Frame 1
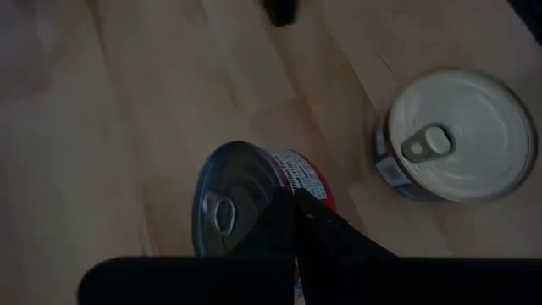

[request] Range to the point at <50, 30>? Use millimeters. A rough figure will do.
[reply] 233
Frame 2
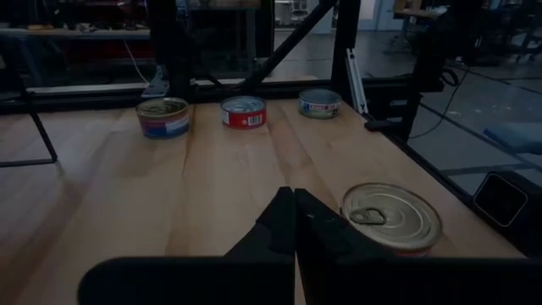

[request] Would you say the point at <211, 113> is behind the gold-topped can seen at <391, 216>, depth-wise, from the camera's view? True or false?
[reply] True
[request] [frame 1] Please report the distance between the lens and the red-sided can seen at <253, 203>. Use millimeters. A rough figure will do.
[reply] 118
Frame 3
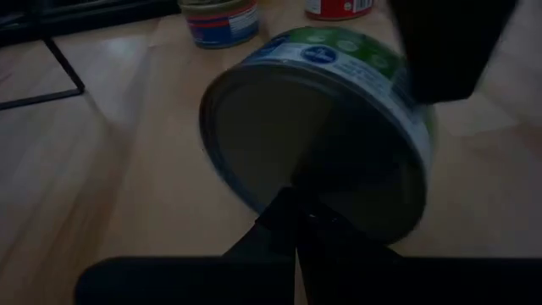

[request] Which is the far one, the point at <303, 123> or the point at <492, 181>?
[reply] point at <492, 181>
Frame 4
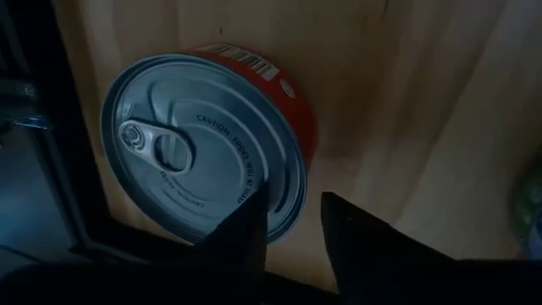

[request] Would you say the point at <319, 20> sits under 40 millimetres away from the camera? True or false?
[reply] False
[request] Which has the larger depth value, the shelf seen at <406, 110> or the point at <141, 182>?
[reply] point at <141, 182>
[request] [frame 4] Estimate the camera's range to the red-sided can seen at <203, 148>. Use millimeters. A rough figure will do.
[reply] 100
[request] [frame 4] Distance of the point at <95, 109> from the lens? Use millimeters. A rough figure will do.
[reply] 142
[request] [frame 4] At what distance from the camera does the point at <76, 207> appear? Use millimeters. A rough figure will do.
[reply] 168
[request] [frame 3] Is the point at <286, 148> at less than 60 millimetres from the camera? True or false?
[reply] False
